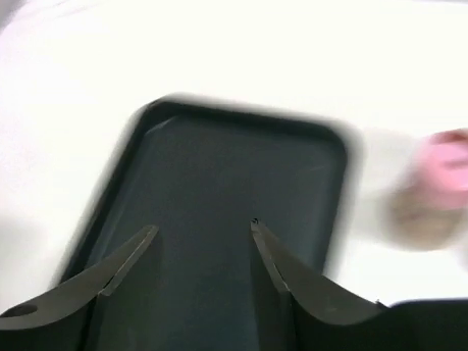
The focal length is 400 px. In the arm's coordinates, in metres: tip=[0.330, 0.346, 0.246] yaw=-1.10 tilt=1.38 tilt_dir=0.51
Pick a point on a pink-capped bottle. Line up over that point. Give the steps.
Pink-capped bottle: pixel (459, 166)
Where the gripper would land: (268, 329)
Offset right in the picture ≈ 0.143 m
Offset up in the picture ≈ 0.079 m
Picture right, in the arm's axes = (cos(yaw), sin(yaw)) = (cos(-1.10), sin(-1.10)) = (0.454, -0.891)
Picture up, in the arm's axes = (-sin(yaw), cos(yaw)) = (0.891, 0.454)
Move = offset right × picture right + offset up × picture up = 0.143 × (0.454, -0.891) + 0.079 × (0.891, 0.454) = (0.135, -0.092) m
Target = tip + move = (0.330, 0.346) + (0.135, -0.092) = (0.465, 0.254) m
Length of the move = √(0.135² + (-0.092)²) = 0.163 m
Lined up to begin with (within 0.02 m)? 0.163 ≥ 0.02, so no
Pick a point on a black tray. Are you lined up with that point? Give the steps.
Black tray: pixel (201, 169)
Where the gripper would land: (268, 329)
Offset right in the picture ≈ -0.058 m
Offset up in the picture ≈ 0.162 m
Picture right, in the arm's axes = (cos(yaw), sin(yaw)) = (cos(-1.10), sin(-1.10)) = (0.454, -0.891)
Picture up, in the arm's axes = (-sin(yaw), cos(yaw)) = (0.891, 0.454)
Move = offset right × picture right + offset up × picture up = -0.058 × (0.454, -0.891) + 0.162 × (0.891, 0.454) = (0.118, 0.125) m
Target = tip + move = (0.330, 0.346) + (0.118, 0.125) = (0.448, 0.471) m
Length of the move = √(0.118² + 0.125²) = 0.172 m
Lined up (within 0.02 m)? 0.172 ≥ 0.02, so no
